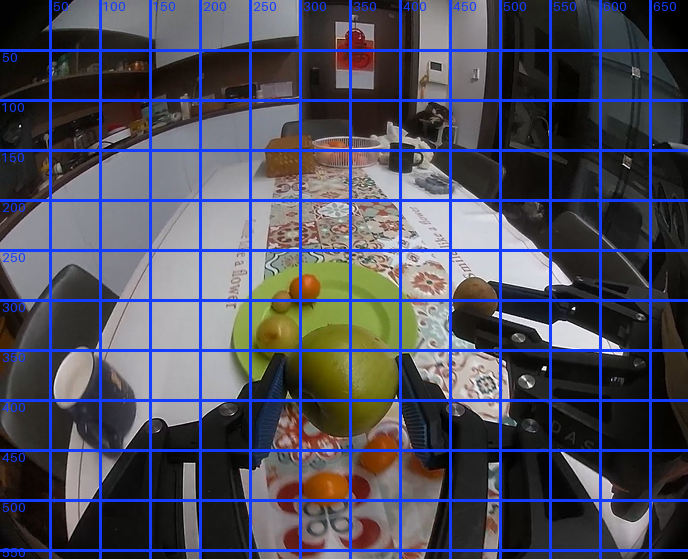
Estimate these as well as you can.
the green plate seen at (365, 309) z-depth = 34.4 cm
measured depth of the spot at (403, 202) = 62.1 cm
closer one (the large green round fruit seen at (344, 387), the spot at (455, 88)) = The large green round fruit seen at (344, 387)
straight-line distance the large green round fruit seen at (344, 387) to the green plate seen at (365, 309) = 25.7 cm
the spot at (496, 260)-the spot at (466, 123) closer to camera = The spot at (496, 260)
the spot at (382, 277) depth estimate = 36.8 cm
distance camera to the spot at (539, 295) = 11.9 cm
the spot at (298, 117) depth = 153.0 cm
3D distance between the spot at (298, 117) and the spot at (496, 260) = 169.0 cm
